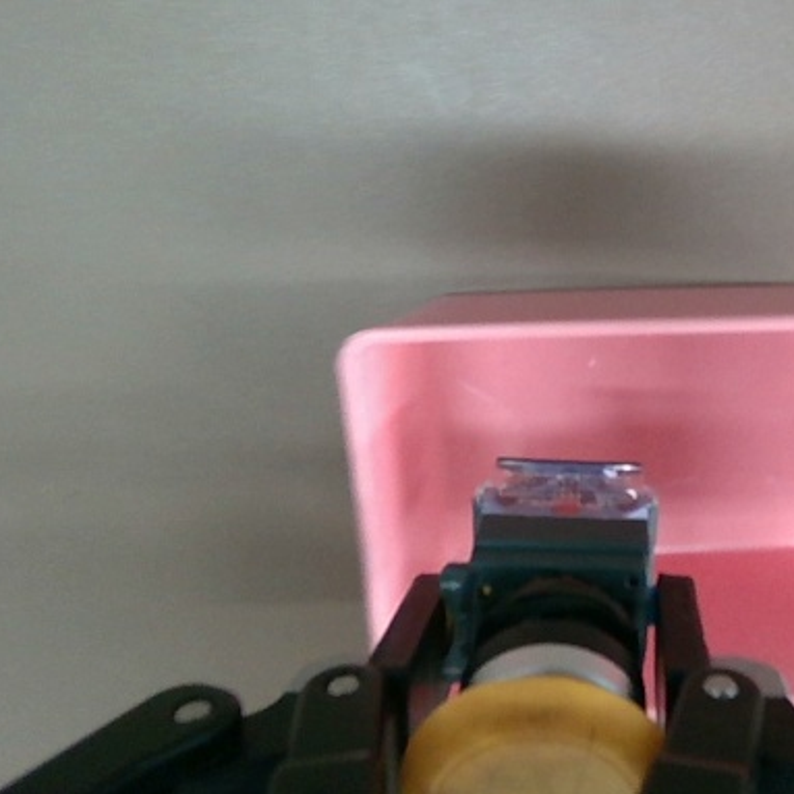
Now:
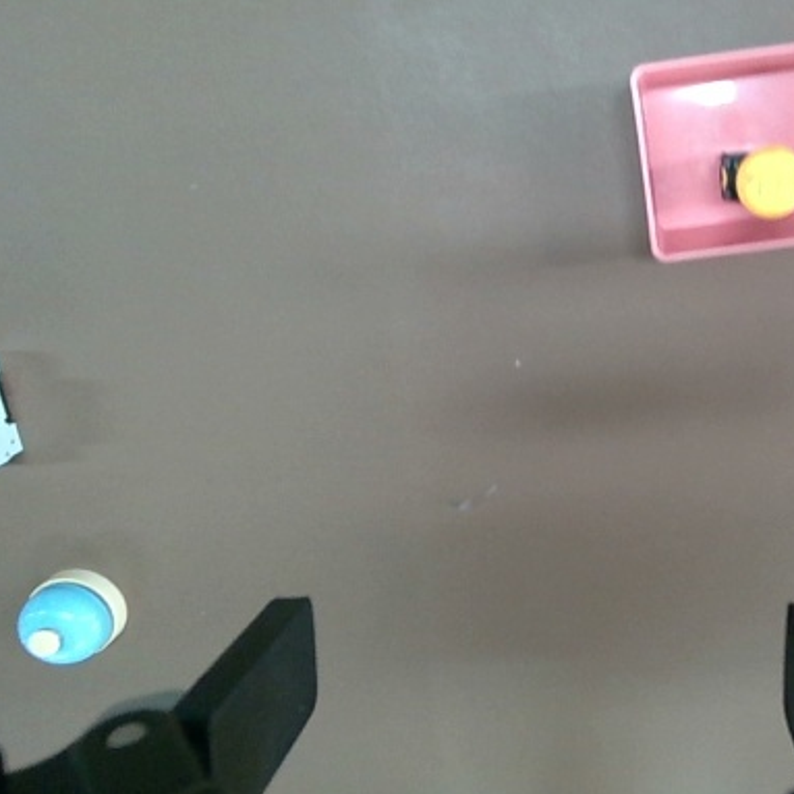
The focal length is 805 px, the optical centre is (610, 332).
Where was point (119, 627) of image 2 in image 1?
out of view
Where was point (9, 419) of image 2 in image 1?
out of view
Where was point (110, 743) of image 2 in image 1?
on the gripper
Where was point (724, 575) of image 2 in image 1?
out of view
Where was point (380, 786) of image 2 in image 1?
out of view
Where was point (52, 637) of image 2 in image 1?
out of view
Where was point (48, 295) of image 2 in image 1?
out of view
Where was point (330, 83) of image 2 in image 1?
out of view
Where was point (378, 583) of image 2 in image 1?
out of view
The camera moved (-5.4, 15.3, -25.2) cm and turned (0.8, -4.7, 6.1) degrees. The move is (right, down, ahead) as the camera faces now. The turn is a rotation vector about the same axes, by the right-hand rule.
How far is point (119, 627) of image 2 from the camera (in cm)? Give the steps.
Same point in image 1: out of view, so can't triangulate
Depth by eye ≈ 58.0 cm
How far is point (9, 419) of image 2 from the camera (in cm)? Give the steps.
Same point in image 1: out of view, so can't triangulate
Depth by eye ≈ 54.2 cm
